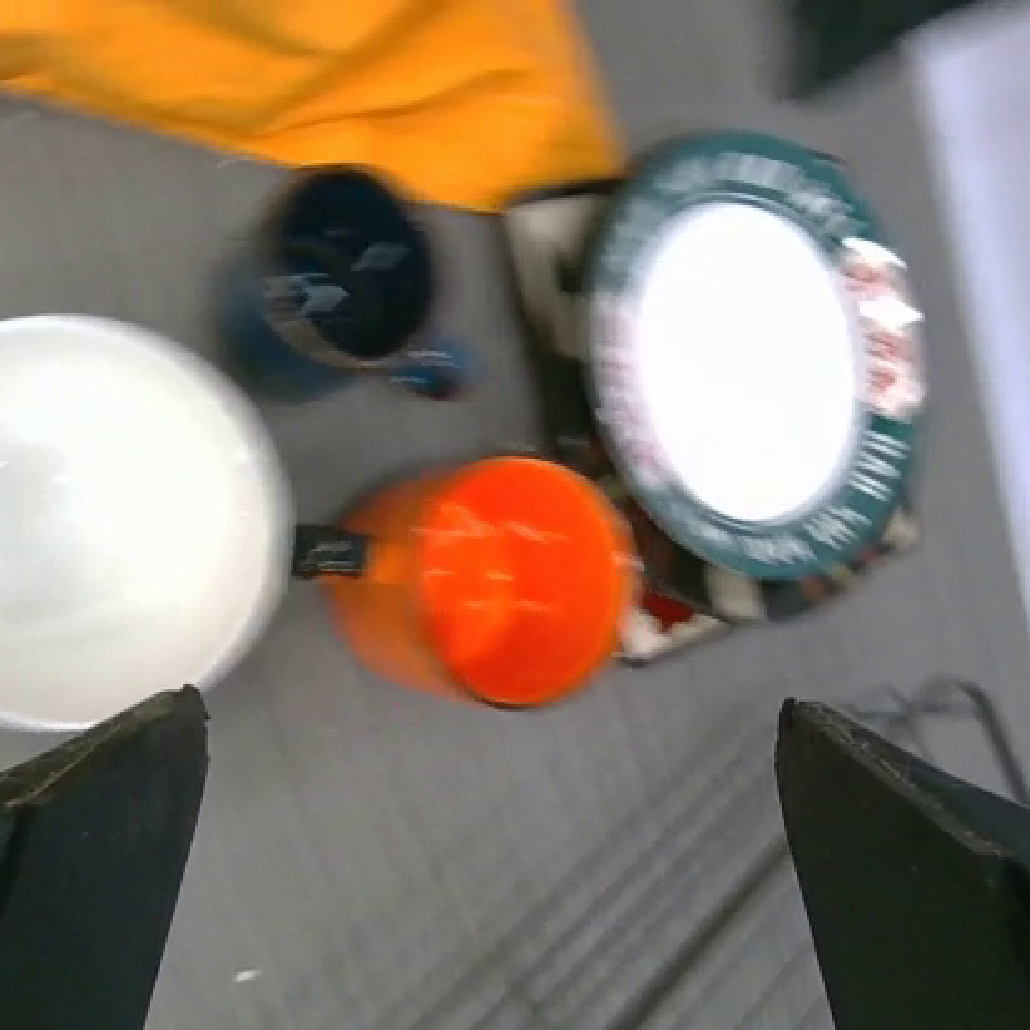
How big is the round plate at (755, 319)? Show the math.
Real span ≈ 19.9 cm
Opposite edges: (756, 136), (756, 577)
Span in pixels = 577 - 136 = 441 px
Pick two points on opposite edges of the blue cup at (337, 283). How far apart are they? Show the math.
Real span ≈ 7.2 cm
Opposite edges: (223, 286), (434, 282)
Span in pixels = √((434 - 223)² + (286 - 282)²) = 211 px
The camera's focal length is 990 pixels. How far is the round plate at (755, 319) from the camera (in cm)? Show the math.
Distance = focal length · real span / span in pixels = 990 · 19.9 / 441 = 44.7 cm
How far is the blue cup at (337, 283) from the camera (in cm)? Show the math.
Distance = focal length · real span / span in pixels = 990 · 7.2 / 211 = 33.8 cm
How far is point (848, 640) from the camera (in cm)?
52.7
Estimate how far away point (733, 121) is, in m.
0.486
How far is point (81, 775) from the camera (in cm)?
10.6
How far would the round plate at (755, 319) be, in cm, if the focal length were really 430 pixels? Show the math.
Distance = focal length · real span / span in pixels = 430 · 19.9 / 441 = 19.4 cm
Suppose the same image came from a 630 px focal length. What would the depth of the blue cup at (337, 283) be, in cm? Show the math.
Distance = focal length · real span / span in pixels = 630 · 7.2 / 211 = 21.5 cm
